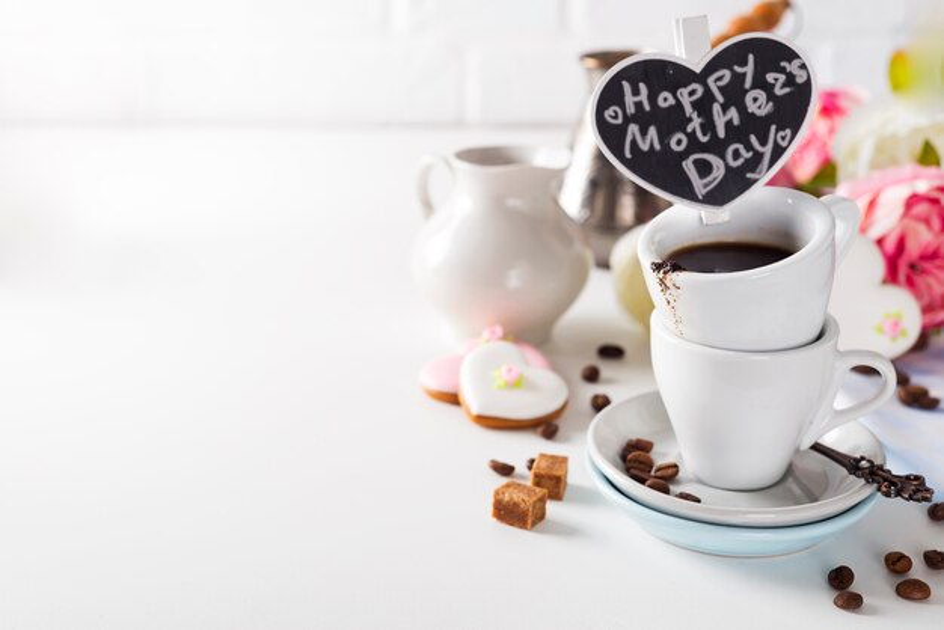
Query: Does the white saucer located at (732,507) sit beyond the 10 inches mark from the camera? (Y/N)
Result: Y.
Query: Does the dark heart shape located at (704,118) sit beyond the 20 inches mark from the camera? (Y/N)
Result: Y.
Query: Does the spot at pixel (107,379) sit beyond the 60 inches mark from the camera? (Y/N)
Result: N.
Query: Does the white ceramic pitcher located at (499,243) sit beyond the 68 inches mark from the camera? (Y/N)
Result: N.
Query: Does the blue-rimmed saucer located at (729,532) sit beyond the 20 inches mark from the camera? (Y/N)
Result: Y.
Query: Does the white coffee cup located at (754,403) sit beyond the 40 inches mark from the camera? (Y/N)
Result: N.
